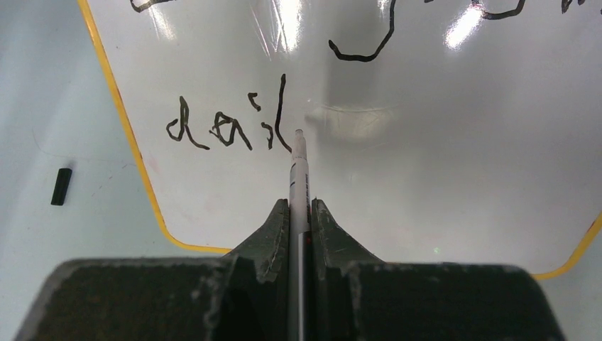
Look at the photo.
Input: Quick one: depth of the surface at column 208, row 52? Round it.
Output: 19 cm
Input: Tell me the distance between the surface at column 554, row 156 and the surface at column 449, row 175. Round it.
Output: 6 cm
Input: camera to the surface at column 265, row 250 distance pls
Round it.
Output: 9 cm
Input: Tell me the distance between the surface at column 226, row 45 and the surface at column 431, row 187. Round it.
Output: 17 cm
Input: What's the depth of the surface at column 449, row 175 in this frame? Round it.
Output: 21 cm
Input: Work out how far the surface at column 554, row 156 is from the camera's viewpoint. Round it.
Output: 20 cm
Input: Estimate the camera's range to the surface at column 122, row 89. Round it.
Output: 21 cm
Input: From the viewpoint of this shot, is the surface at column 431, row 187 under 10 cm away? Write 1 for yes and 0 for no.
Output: 0
